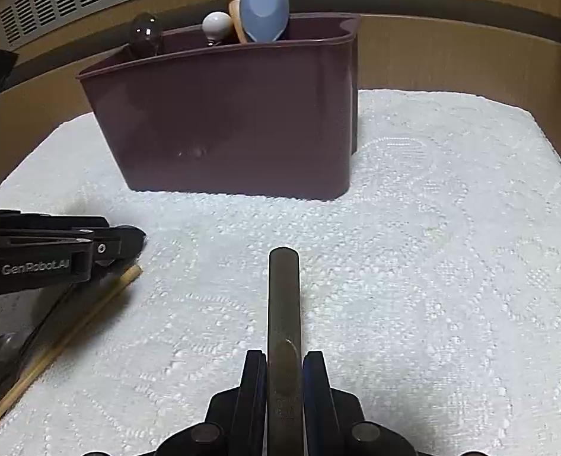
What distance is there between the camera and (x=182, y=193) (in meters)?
0.263

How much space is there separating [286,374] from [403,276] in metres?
0.093

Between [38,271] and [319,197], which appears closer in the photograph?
[38,271]

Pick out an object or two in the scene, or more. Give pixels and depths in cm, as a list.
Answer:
- purple utensil bin (239,115): 20.5 cm
- white mat (464,281): 17.3 cm
- wooden chopstick (48,358): 16.4 cm
- metal spoon (284,305): 14.0 cm

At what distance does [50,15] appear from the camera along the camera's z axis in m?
0.336

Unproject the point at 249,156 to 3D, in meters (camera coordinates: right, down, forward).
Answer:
(-0.019, -0.045, 0.225)

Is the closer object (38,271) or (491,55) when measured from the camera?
(38,271)

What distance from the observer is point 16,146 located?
491 mm

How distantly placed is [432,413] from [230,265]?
0.130 metres

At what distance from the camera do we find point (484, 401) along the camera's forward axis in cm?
12.5

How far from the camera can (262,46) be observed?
17.1cm

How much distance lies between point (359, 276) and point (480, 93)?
28.4 centimetres

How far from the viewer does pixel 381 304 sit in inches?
6.71

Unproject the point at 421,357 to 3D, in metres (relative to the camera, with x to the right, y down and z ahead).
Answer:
(0.063, 0.056, 0.147)

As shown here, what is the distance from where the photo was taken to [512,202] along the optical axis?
212 millimetres

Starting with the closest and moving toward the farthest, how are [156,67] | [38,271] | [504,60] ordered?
[38,271]
[156,67]
[504,60]

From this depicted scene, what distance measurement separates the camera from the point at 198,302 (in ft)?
0.610

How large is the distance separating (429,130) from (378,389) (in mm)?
230
